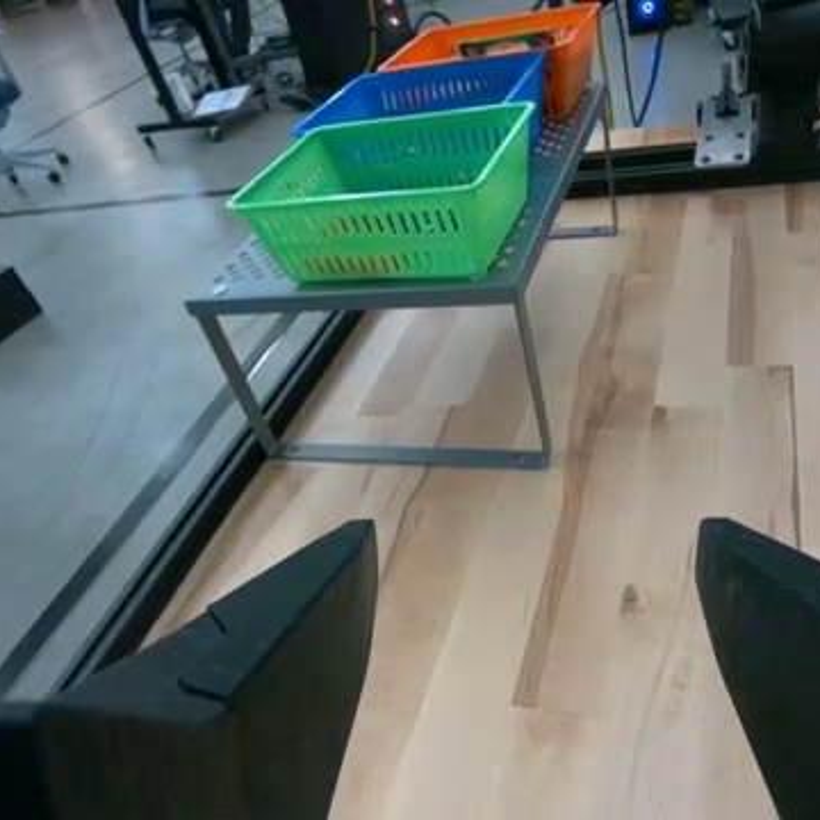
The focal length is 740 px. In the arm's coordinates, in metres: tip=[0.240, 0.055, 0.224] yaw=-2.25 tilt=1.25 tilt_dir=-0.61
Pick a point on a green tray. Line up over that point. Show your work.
Green tray: pixel (390, 194)
Where the gripper would land: below the image
Offset right in the image ≈ -0.063 m
Offset up in the image ≈ 0.276 m
Image right, in the arm's axes = (cos(yaw), sin(yaw)) = (cos(-2.25), sin(-2.25)) = (-0.628, -0.778)
Image up, in the arm's axes = (-sin(yaw), cos(yaw)) = (0.778, -0.628)
Move = offset right × image right + offset up × image up = -0.063 × (-0.628, -0.778) + 0.276 × (0.778, -0.628) = (0.254, -0.124) m
Target = tip + move = (0.240, 0.055) + (0.254, -0.124) = (0.494, -0.069) m
Length of the move = √(0.254² + (-0.124)²) = 0.283 m
Lined up to begin with (within 0.02 m)? 0.283 ≥ 0.02, so no
